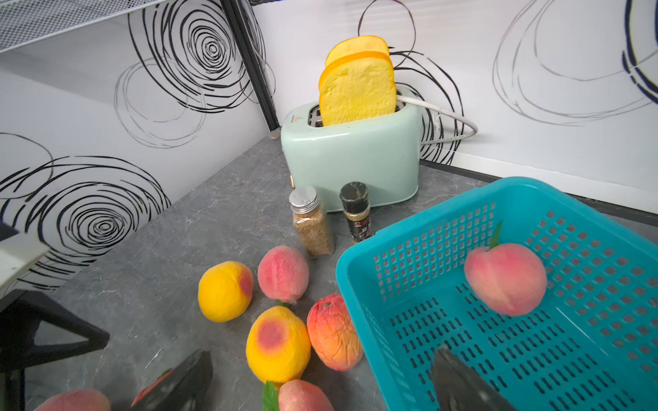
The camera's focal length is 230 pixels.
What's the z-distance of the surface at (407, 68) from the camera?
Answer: 462 millimetres.
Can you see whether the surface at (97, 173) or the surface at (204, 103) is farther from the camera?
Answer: The surface at (204, 103).
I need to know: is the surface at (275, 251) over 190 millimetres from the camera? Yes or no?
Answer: Yes.
